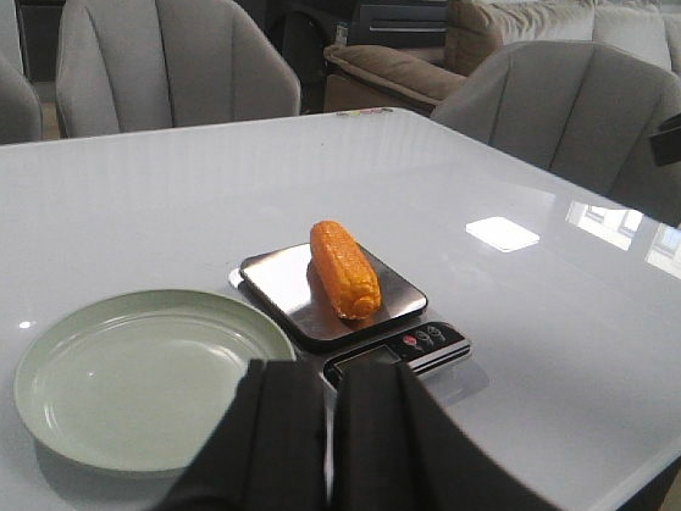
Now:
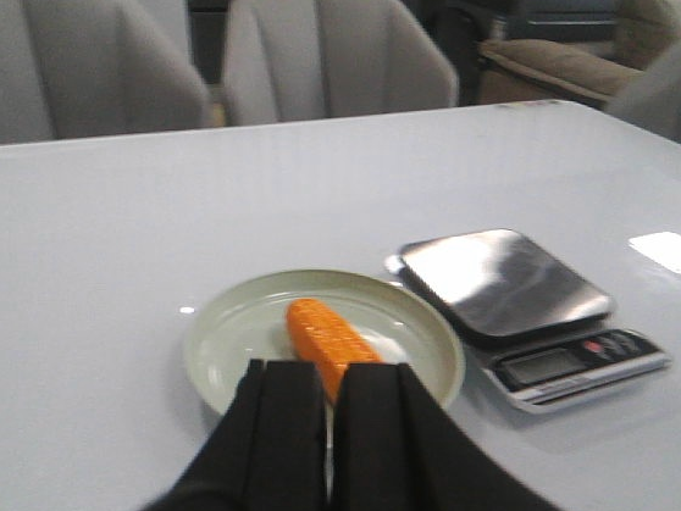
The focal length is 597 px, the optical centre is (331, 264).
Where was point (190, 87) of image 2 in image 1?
[18, 95]
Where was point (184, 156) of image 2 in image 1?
[13, 173]
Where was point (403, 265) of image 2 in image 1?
[244, 278]
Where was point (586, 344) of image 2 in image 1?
[405, 338]
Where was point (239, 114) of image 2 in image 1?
[76, 122]
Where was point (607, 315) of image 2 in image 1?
[423, 310]
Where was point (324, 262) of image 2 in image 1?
[167, 279]
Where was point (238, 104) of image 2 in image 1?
[74, 112]
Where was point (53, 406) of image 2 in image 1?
out of view
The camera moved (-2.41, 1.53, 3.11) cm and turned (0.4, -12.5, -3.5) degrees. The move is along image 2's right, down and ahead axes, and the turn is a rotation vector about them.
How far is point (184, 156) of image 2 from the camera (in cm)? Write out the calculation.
Same point in image 1: (13, 173)
Lens distortion: small
Without the rotation = (13, 173) rotated by (-0.4, 12.5, 3.5) degrees = (170, 171)
Shift in y = 171 − 156 = 15 px
Pixels from centre = 171 − 264 = -93 px
Depth = (focal length × move down − pixels from centre × move ahead) ÷ shift = (597 × 1.53 − (-93) × 3.11) ÷ 15 = (913.41 − (-289.23)) ÷ 15 = 1202.64 ÷ 15 = 80.2 cm
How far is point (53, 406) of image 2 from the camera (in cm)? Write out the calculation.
Same point in image 1: out of view, so can't triangulate
Depth by eye ≈ 40.4 cm
